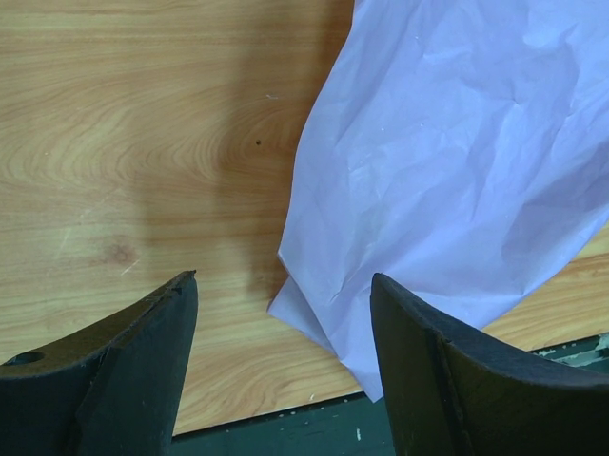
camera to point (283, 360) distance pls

26.2 centimetres.

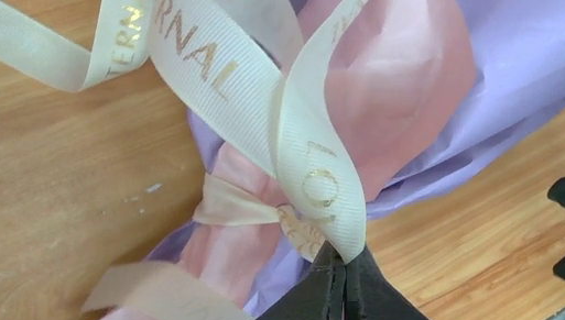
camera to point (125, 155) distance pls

25.6 centimetres.

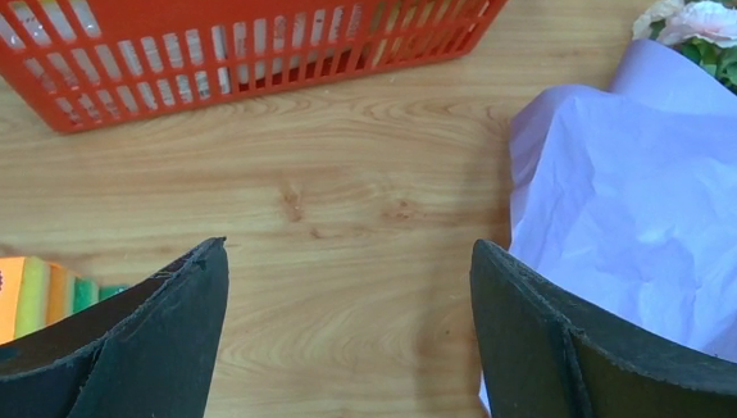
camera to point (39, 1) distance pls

29.6 centimetres.

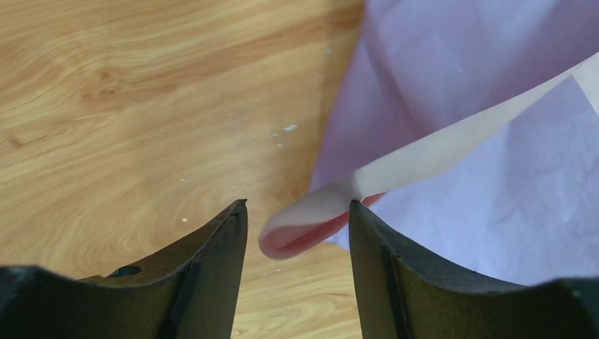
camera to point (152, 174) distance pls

22.6 centimetres.

